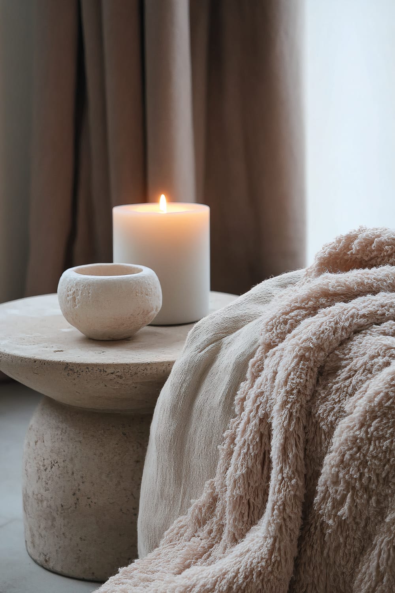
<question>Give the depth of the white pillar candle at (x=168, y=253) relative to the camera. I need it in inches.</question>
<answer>43.2 inches</answer>
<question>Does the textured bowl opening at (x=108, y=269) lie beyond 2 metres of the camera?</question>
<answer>no</answer>
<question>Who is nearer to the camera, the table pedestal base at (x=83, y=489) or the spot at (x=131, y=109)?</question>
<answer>the table pedestal base at (x=83, y=489)</answer>
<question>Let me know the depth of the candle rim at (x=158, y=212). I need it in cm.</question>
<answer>109.7 centimetres</answer>
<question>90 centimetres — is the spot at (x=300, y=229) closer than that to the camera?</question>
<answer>no</answer>
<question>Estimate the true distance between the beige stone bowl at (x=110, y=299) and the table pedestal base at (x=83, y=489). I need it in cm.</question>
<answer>22.9 centimetres</answer>
